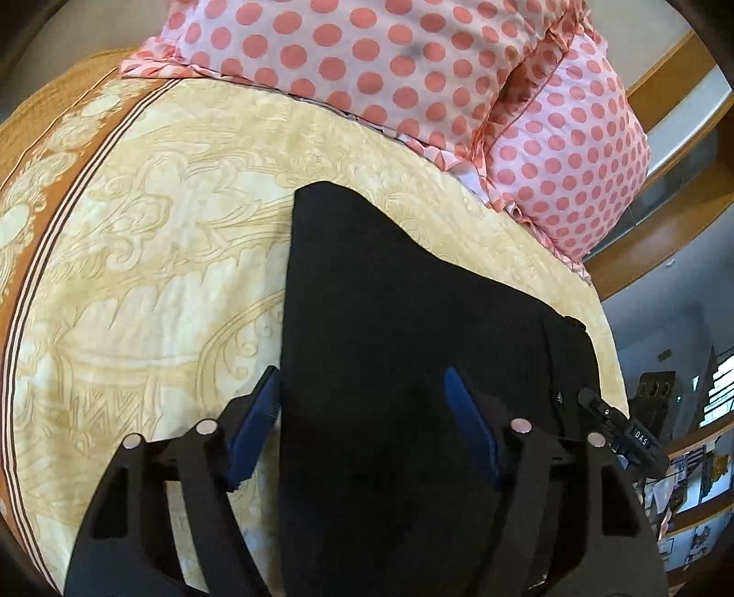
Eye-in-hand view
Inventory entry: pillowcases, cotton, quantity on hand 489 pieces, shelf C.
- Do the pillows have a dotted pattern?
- Yes, they are covered in dots.
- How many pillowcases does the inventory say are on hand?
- The inventory lists 489 pieces on hand.
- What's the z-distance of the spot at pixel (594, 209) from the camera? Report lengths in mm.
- roughly 390 millimetres
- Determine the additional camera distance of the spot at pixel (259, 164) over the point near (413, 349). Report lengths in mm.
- roughly 25 millimetres
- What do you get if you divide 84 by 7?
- 12
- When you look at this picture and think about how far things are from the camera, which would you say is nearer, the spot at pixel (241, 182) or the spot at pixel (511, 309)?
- the spot at pixel (241, 182)
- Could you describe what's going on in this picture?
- A robot gripper with two dark fingers and blue inner pads hovers over a black piece of fabric laid out on a pale yellow patterned cover. Pillows with pink polka dots and ruffled edges sit at the top. Part of a room is visible off to the right.
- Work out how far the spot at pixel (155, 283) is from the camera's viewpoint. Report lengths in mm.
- roughly 111 millimetres
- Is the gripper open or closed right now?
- It's open.
